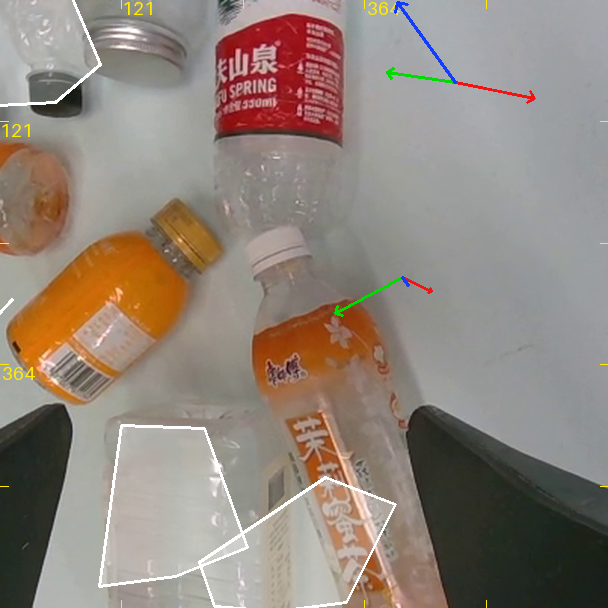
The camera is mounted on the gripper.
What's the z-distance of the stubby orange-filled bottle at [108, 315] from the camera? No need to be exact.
12 in.
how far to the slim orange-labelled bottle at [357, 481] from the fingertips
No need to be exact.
5 in.
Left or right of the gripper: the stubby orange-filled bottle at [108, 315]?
Left.
